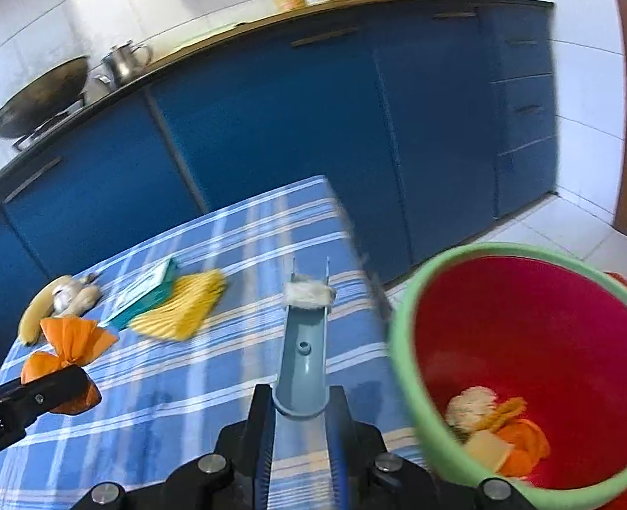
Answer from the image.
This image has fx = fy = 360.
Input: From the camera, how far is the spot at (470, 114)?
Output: Depth: 873 mm.
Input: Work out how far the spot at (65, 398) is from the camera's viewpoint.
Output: Its depth is about 145 mm.
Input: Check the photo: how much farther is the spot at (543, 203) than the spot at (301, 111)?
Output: Roughly 470 mm farther from the camera.
